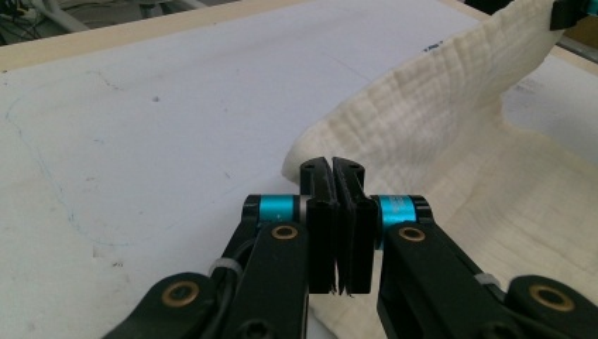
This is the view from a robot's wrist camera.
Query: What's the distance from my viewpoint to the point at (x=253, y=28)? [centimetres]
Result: 36.4
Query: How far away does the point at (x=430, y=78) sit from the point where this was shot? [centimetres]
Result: 18.6
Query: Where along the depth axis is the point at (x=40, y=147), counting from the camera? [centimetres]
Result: 20.8
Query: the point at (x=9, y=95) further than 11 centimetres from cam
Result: yes
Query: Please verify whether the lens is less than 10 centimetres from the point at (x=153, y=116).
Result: no
